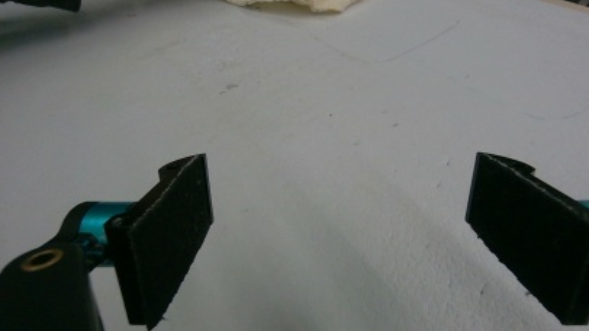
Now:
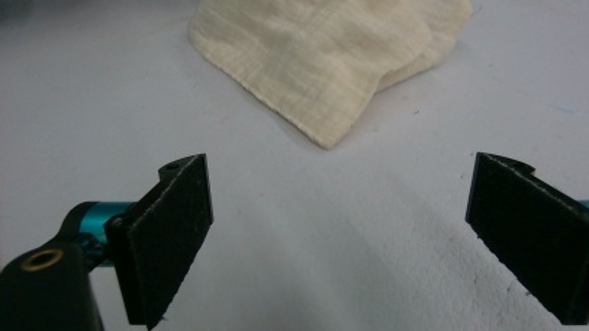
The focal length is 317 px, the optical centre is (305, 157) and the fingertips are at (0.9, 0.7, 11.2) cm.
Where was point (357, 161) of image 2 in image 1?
[339, 174]
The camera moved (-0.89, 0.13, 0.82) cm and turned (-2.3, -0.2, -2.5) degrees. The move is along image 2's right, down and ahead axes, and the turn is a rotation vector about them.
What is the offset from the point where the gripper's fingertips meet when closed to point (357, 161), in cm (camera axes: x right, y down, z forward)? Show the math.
Match in image 1: (339, 174)
Lens distortion: small
Without the rotation = (339, 174) rotated by (2.3, 0.2, 2.5) degrees = (340, 163)
Shift in x = 340 - 357 = -17 px
Pixels from centre = 340 - 305 = 35 px
Depth = (focal length · move right - pixels from centre · move ahead) / shift = (317 · (-0.89) - 35 · 0.82) / (-17) = (-282.13 - 28.7) / (-17) = -310.83 / (-17) = 18.3 cm
Right of the camera = (x - centre x) · depth / focal length = (357 - 305) · 18.3 / 317 = 3.0 cm
Down from the camera = (y - centre y) · depth / focal length = (161 - 157) · 18.3 / 317 = 0.2 cm
From the fingertips = (right, down, depth) - fingertips = (3.0, 0.2, 18.3) - (0.9, 0.7, 11.2) = (2.1, -0.5, 7.1) cm
Is that point where the fingertips would close? no
